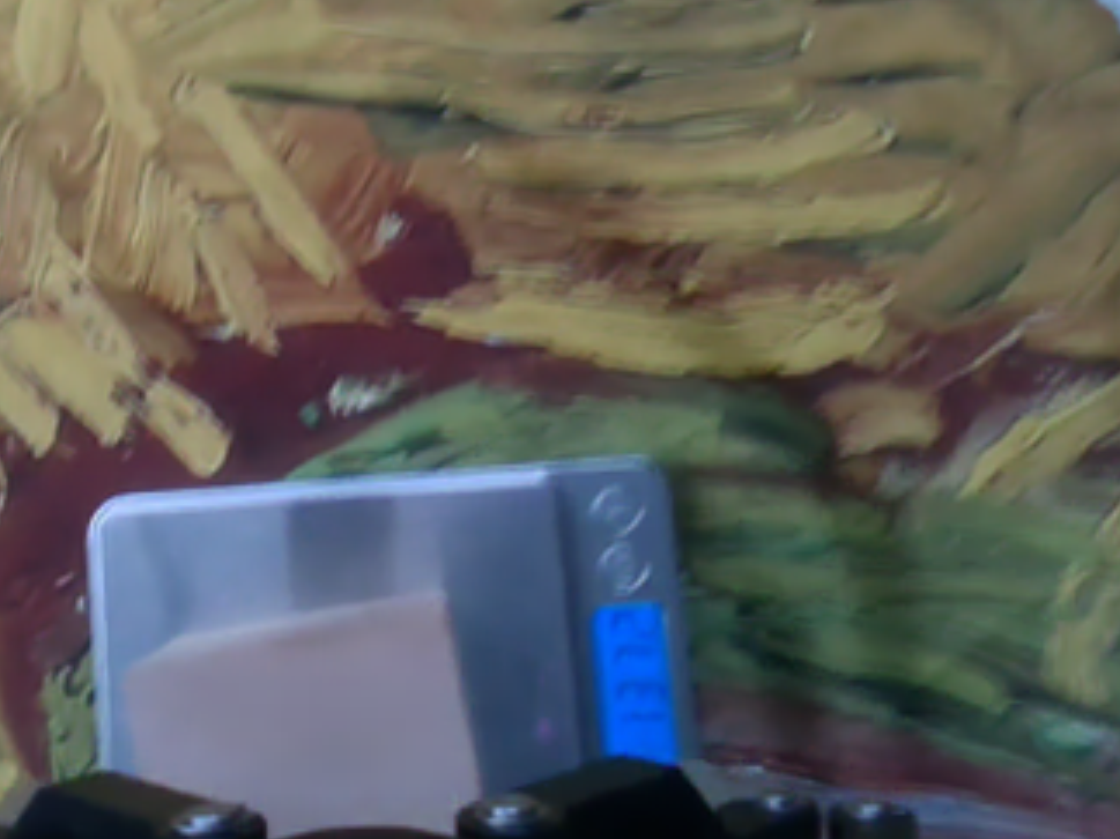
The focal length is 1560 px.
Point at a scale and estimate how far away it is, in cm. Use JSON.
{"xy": [390, 639], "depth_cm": 25.3}
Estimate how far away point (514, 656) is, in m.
0.332
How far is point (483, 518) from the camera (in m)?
0.336
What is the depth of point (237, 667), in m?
0.249
